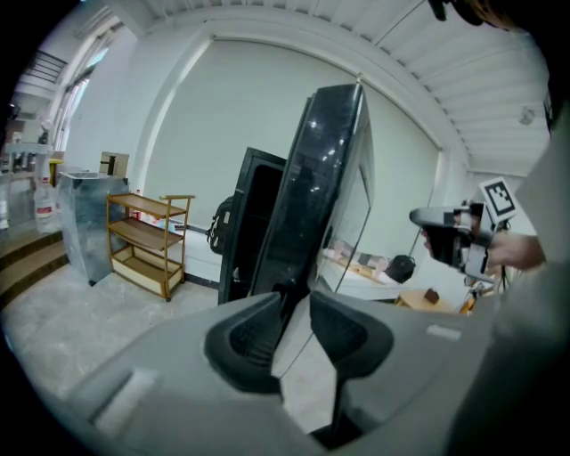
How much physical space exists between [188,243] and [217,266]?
349 mm

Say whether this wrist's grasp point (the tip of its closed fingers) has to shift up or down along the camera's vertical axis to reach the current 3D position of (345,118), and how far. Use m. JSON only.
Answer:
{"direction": "up", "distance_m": 0.142}

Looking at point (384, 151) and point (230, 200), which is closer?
point (230, 200)

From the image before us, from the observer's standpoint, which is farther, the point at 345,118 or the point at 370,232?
the point at 370,232

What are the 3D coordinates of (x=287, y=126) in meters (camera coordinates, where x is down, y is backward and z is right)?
(-0.957, -1.095, -0.024)

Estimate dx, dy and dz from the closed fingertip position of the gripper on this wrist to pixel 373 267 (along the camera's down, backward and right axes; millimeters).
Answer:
(519, -1573, 1176)

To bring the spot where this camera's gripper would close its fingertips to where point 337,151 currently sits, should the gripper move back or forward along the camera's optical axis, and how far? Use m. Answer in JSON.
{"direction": "back", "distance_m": 0.019}

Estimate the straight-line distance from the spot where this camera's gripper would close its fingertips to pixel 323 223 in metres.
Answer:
0.060

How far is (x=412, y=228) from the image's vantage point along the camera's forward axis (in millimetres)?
1665

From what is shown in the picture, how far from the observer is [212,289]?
3.829 ft

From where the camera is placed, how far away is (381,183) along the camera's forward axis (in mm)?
1375

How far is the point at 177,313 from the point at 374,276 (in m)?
2.177

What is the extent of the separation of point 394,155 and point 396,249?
4.366ft

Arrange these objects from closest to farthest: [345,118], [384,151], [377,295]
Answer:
[345,118], [384,151], [377,295]

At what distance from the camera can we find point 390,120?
118.8 cm

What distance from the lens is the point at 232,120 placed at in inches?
39.50

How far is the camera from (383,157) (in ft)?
4.249

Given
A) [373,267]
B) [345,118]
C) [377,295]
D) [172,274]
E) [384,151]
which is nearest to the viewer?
[345,118]

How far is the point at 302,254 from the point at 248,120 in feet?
4.685

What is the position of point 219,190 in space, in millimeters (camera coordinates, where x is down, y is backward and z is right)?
(-347, -1150, -656)

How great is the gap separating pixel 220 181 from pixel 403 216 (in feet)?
7.567

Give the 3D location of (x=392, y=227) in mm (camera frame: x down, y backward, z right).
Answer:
(4, -1562, 1383)

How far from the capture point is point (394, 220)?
1.543 metres

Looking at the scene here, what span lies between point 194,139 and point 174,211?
0.737m

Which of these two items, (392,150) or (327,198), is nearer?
(327,198)

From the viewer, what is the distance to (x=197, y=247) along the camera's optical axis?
1.070 meters

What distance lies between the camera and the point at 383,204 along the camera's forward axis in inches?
56.93
